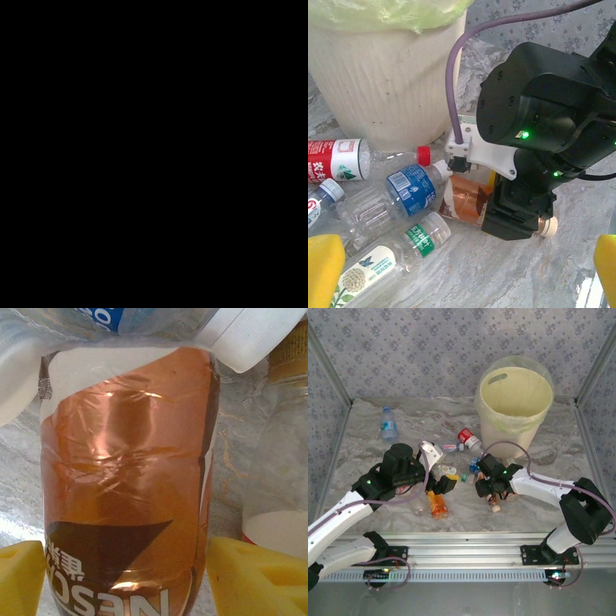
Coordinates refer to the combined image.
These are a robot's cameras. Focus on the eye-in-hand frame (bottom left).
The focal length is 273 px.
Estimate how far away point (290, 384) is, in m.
0.103
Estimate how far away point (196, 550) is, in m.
0.076
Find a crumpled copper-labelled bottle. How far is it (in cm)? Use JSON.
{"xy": [125, 491], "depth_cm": 6.6}
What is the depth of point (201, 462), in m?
0.070
